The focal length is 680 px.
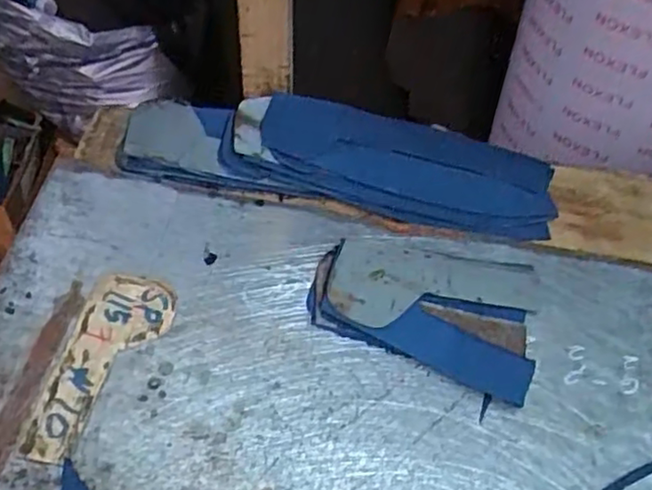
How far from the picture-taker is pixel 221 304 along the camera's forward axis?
447mm

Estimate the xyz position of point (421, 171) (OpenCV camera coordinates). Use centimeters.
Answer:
(6.9, -5.4, 49.3)

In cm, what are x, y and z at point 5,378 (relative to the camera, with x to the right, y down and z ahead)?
(-19.3, 8.0, 40.7)

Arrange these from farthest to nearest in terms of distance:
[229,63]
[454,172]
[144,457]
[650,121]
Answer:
[229,63]
[650,121]
[454,172]
[144,457]

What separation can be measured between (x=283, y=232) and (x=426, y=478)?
194 millimetres

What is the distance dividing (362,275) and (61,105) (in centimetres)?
105.2

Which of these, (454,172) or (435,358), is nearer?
(435,358)

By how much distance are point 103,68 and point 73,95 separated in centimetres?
9.6

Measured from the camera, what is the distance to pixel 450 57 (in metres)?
1.313

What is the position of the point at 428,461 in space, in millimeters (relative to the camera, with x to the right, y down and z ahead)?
(59, 125, 393)

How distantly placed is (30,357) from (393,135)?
287 mm

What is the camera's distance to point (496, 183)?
0.500m

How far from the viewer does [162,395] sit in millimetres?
409

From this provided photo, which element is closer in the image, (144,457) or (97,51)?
(144,457)

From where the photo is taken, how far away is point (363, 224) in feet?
1.608

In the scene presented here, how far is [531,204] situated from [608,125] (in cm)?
32.1

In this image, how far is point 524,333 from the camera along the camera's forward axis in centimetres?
43.9

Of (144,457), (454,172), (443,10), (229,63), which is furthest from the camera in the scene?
(229,63)

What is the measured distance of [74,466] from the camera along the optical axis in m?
0.380

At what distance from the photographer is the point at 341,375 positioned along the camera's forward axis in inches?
16.63

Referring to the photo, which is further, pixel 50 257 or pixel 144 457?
pixel 50 257

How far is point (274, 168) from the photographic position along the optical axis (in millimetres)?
494

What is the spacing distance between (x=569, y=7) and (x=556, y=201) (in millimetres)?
297
